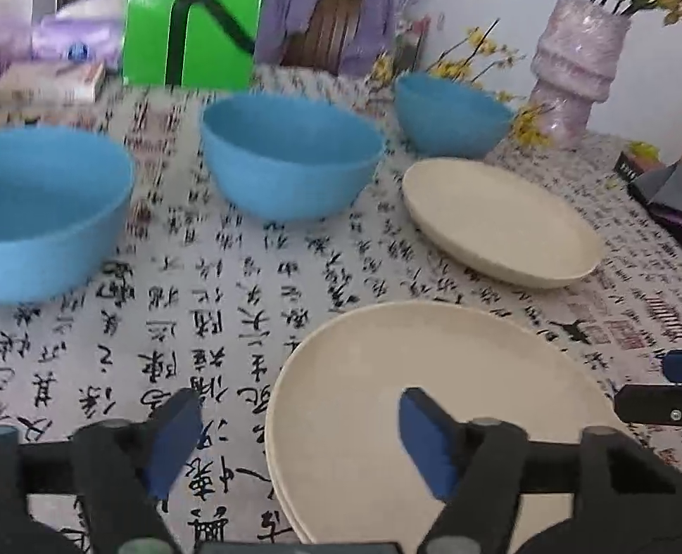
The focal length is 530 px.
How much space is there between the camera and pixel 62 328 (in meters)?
0.279

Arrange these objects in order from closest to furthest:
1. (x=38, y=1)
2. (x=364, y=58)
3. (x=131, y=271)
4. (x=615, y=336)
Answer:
(x=131, y=271) → (x=615, y=336) → (x=364, y=58) → (x=38, y=1)

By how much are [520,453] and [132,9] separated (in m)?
0.668

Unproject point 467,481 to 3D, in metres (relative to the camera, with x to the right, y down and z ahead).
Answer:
(0.021, 0.033, 0.079)

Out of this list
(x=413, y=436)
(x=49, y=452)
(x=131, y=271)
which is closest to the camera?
(x=49, y=452)

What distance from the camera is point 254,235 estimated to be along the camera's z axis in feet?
1.315

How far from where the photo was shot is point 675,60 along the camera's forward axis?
869 millimetres

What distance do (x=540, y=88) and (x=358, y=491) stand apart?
0.729 m

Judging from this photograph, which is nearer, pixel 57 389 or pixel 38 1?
pixel 57 389

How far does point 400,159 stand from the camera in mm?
576

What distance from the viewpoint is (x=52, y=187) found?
1.097 ft

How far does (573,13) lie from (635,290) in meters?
0.452

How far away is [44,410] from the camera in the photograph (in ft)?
0.768

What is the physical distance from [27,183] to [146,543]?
34.9 cm

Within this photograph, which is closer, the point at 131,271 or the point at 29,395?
the point at 29,395

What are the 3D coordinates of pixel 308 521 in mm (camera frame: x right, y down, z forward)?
(-12, 101, 200)

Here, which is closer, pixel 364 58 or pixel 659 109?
pixel 659 109

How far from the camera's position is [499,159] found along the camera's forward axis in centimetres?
65.7

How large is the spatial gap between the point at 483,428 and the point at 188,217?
34.3 centimetres

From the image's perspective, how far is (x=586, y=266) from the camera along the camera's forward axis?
0.435 metres

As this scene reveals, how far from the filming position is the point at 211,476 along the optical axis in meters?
0.233

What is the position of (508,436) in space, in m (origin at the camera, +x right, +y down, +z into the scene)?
(0.033, 0.031, 0.095)

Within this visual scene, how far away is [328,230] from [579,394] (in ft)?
0.763
